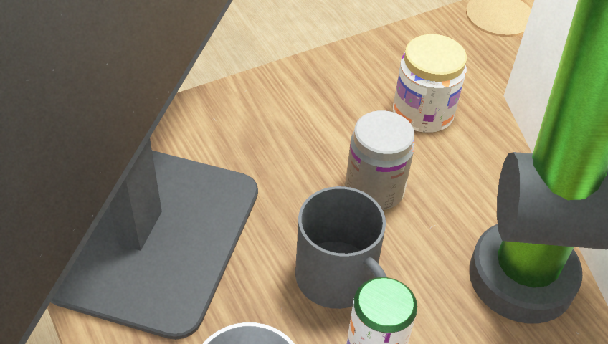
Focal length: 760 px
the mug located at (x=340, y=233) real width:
0.082 meters
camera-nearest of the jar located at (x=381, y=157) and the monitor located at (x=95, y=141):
The monitor
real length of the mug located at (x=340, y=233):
0.124 meters
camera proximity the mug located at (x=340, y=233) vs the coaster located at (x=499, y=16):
The mug
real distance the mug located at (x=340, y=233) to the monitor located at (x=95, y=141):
0.306 meters
